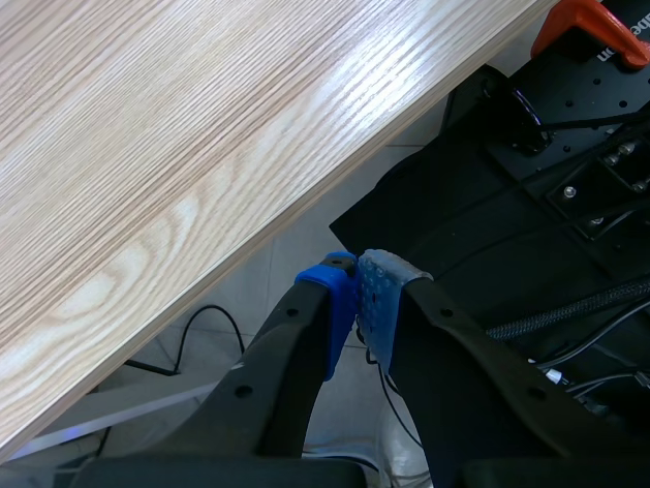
[INFO] distance from camera to pixel column 410, row 245: 38 centimetres.
[INFO] camera-nearest of pixel column 102, row 376 and pixel column 637, row 31: Pixel column 102, row 376.
[INFO] lens-to-pixel column 158, row 386 distance: 55 centimetres.
[INFO] distance from camera to pixel column 253, row 197: 17 centimetres.
[INFO] pixel column 616, row 260 z-depth: 33 centimetres.
[INFO] measured distance pixel column 253, row 197 to pixel column 158, row 386: 47 centimetres.
[INFO] pixel column 14, row 44 distance from viewpoint: 22 centimetres.
[INFO] true distance pixel column 102, row 376 to pixel column 616, row 260: 38 centimetres.
